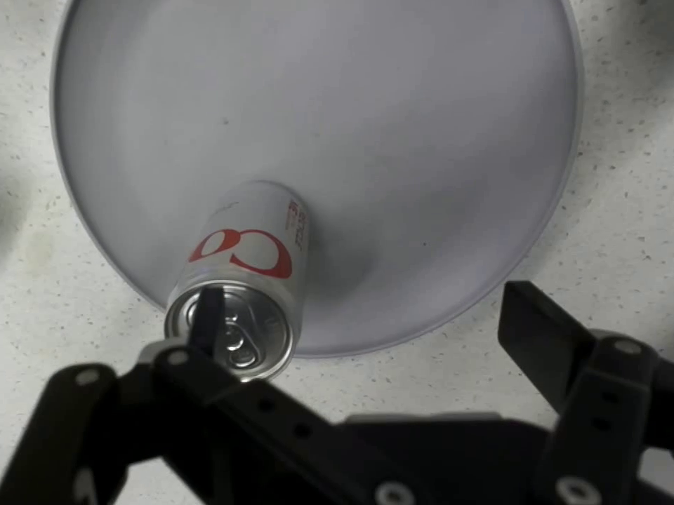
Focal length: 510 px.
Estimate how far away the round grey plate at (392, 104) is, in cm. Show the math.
Real span: about 26.3 cm
Edges: (65, 178), (566, 178)
Span in the image = 566 - 65 = 501 px
Depth = focal length * real span / span in the image = 510 * 26.3 / 501 = 26.8 cm
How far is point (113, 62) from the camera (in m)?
0.261
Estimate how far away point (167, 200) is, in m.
0.291
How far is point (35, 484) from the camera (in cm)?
8.2
